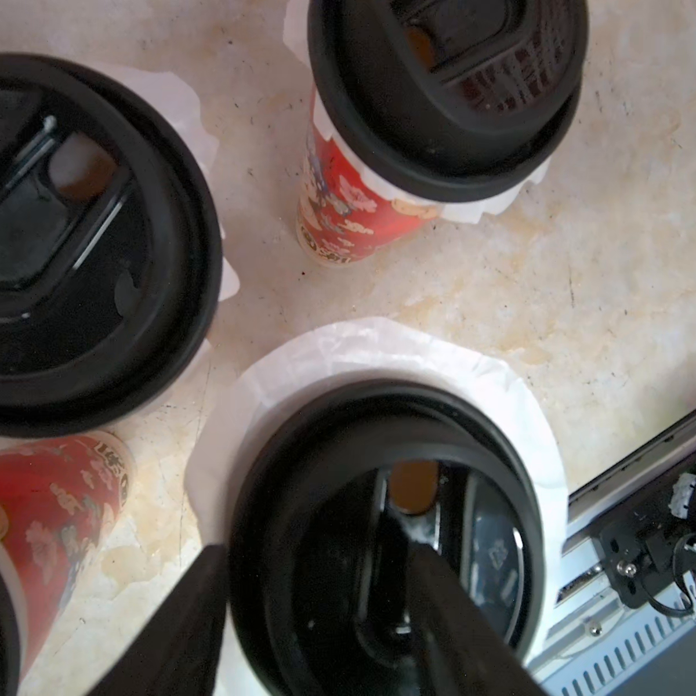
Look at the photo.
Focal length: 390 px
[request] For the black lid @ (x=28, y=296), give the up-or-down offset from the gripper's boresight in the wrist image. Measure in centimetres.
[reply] Shift 6 cm up to line up.
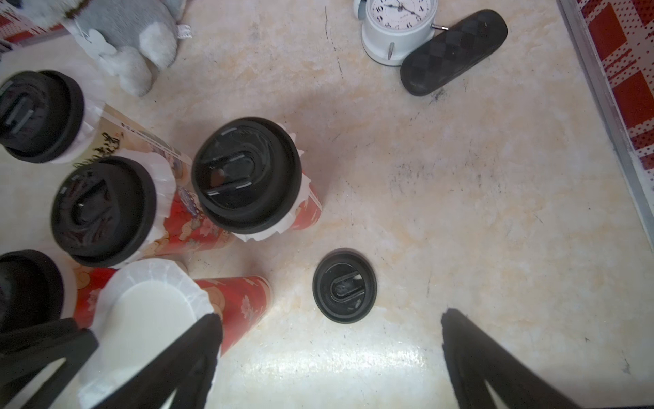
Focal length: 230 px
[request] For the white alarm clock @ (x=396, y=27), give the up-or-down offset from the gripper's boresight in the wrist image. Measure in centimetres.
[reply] Shift 15 cm up to line up.
